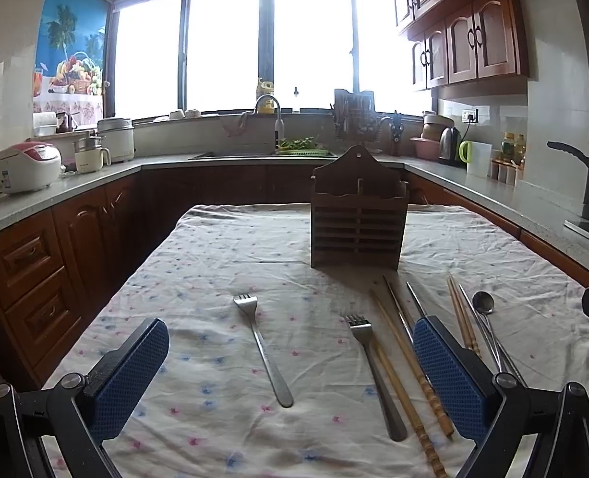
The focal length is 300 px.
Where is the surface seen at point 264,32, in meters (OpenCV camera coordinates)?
(-0.220, -1.550, 1.830)

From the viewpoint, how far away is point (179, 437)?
17.9 cm

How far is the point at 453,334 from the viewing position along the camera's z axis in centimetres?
29.6

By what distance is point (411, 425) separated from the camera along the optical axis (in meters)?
0.192

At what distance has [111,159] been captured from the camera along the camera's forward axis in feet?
5.217

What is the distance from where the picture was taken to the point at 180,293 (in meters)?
0.378

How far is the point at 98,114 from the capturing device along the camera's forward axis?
6.033 ft

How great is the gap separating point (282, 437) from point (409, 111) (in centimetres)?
234.6

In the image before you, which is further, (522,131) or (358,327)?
(522,131)

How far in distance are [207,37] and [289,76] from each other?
2.467 feet

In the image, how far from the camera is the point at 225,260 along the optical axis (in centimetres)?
47.8

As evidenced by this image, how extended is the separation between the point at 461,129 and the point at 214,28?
6.507ft

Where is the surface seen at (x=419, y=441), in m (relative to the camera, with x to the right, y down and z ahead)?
(0.098, 0.158, 0.176)

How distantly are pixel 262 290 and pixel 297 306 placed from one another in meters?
0.060

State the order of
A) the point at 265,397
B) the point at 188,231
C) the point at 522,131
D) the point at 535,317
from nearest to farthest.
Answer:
the point at 265,397 → the point at 535,317 → the point at 188,231 → the point at 522,131

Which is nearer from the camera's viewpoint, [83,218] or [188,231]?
[188,231]

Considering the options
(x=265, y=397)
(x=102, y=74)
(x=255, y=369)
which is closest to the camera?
(x=265, y=397)

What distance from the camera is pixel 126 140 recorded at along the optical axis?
1.644 meters

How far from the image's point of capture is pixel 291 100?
6.517 feet

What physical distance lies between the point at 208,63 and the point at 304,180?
1.351 m

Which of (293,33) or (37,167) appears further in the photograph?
(293,33)

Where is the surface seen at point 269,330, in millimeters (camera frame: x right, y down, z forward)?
(-27, 101, 316)

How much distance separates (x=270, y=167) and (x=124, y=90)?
1.640 meters
